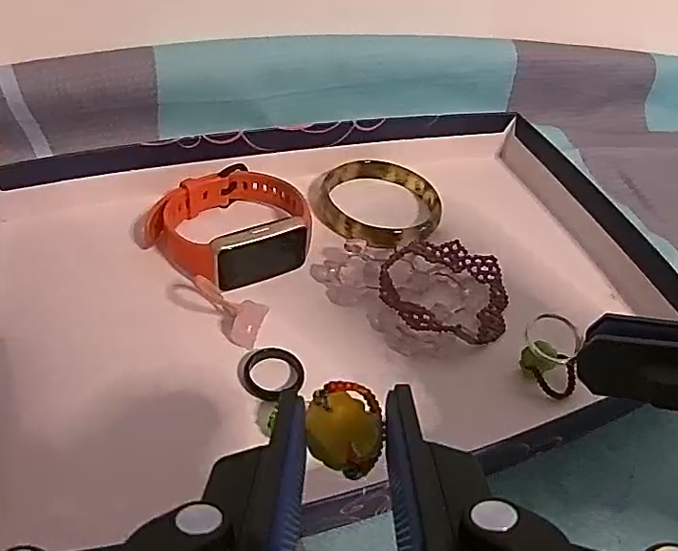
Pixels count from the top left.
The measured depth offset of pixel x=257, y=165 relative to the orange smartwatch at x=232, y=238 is 0.060 metres.
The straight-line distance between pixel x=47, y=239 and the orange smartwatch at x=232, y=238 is 0.094 metres.
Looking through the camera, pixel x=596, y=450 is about 0.209 metres away.
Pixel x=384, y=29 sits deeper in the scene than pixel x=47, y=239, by 0.118 metres.
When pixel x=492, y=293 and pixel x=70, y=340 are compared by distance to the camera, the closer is pixel x=70, y=340.
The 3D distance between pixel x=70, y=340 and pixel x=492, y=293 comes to 0.179 metres.
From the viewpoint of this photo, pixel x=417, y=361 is 0.231 metres away.
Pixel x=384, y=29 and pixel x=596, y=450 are 0.290 metres apart.
